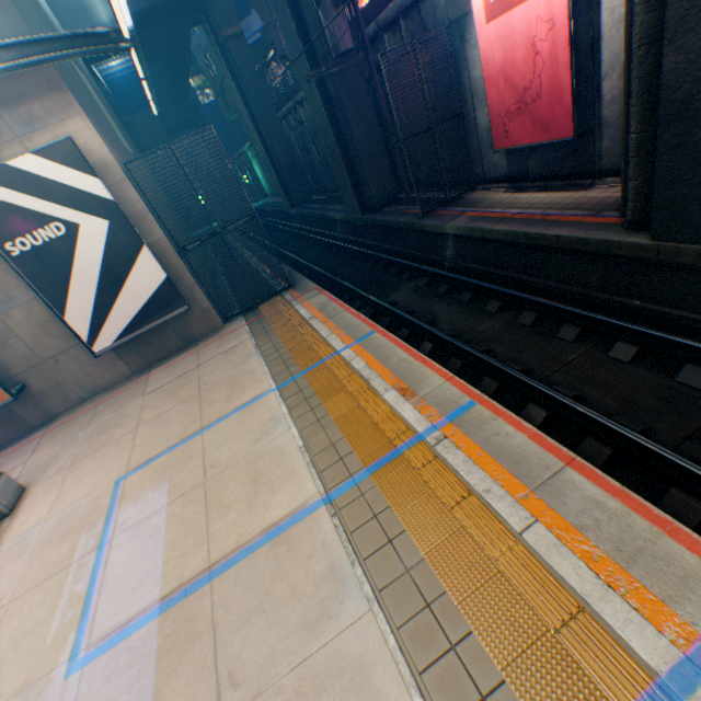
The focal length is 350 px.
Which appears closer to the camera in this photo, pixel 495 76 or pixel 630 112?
pixel 630 112

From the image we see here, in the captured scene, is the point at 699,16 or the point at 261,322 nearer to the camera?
the point at 699,16

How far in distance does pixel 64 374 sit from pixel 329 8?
1381 cm

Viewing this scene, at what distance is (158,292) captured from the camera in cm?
928

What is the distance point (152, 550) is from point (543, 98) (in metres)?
12.3

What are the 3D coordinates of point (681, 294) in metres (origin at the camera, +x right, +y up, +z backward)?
(5.76, 0.98, -6.09)

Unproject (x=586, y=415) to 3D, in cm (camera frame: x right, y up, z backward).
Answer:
(337, -93, -501)

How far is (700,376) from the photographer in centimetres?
507

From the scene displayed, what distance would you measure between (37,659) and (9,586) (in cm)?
186

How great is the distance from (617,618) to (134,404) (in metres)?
9.70

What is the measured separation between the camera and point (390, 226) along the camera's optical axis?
1461cm

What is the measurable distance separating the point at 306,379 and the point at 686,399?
5.94 meters

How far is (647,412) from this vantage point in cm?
505

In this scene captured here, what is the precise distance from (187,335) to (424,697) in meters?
10.3

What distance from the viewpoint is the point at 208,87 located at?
64.6m

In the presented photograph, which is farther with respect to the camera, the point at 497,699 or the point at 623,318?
the point at 623,318

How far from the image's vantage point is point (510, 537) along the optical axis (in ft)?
10.7

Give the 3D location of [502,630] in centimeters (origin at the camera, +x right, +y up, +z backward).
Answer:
(119, -220, -276)

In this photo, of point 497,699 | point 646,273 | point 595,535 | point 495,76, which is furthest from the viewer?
point 495,76

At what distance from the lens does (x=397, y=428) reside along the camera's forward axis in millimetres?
4883

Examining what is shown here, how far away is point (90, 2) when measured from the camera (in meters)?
19.1

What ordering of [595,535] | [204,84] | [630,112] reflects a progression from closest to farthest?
[595,535] → [630,112] → [204,84]

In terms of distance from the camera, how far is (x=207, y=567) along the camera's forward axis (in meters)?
4.19
